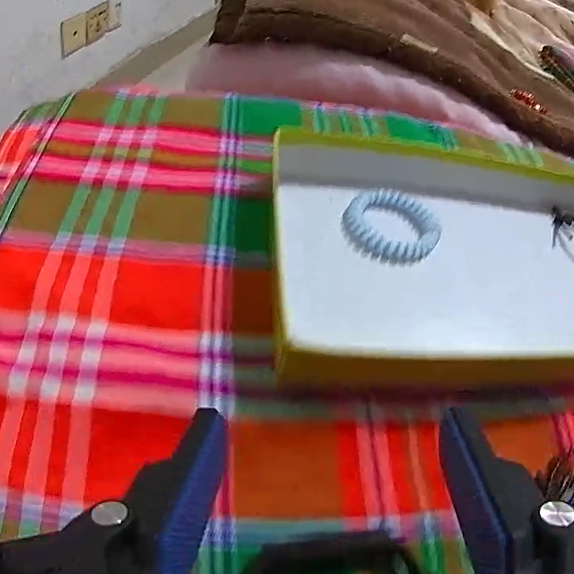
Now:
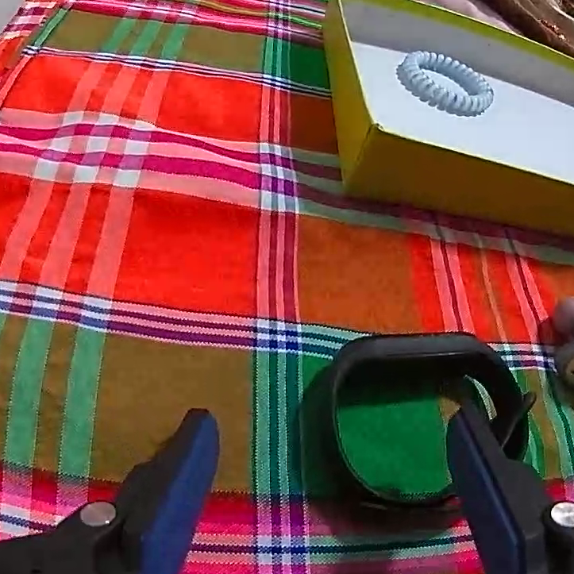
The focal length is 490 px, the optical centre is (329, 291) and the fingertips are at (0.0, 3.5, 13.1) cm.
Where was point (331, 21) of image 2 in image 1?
[273, 174]
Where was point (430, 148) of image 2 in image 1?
[346, 358]
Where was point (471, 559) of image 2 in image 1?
out of view
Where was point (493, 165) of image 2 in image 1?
[413, 360]
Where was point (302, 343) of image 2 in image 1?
[235, 540]
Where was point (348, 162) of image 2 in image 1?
[277, 359]
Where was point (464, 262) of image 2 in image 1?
[392, 440]
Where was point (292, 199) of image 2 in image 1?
[228, 398]
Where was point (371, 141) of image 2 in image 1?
[288, 355]
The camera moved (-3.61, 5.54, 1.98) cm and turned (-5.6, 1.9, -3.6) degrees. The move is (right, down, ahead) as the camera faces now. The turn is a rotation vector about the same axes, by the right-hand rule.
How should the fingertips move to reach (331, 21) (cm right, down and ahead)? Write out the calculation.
Same point in image 1: (273, 174)
Lens distortion: too large to triangulate
Depth by eye ≈ 22.7 cm
Right of the camera ≈ 0.1 cm
Down from the camera ≈ -14.0 cm
From the fingertips = (right, down, depth) - fingertips = (0.1, -14.0, 22.7) - (0.0, 3.5, 13.1) = (0.1, -17.5, 9.6) cm
Between the fingers? no
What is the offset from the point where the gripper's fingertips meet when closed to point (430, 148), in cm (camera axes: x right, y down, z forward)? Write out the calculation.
Same point in image 1: (346, 358)
Lens distortion: small
Corrected for the turn = (346, 358) rotated by (5.6, -1.9, 3.6) degrees = (327, 310)
Shift in y = 310 - 148 = 162 px
Pixels from centre = 310 - 291 = 19 px
Depth = (focal length * move down - pixels from centre * move ahead) / shift = (490 * 5.54 - 19 * 1.98) / 162 = (2714.6 - 37.62) / 162 = 2676.98 / 162 = 16.5 cm
Right of the camera ≈ 3.6 cm
Down from the camera ≈ -5.0 cm
From the fingertips = (right, down, depth) - fingertips = (3.6, -5.0, 16.5) - (0.0, 3.5, 13.1) = (3.6, -8.5, 3.4) cm
Between the fingers? no
